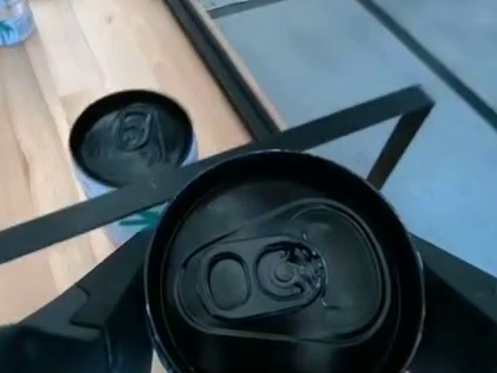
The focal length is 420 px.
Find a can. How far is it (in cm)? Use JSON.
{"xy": [284, 268], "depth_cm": 7.9}
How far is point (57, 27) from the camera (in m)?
0.46
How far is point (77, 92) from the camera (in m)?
0.41
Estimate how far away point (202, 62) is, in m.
0.44
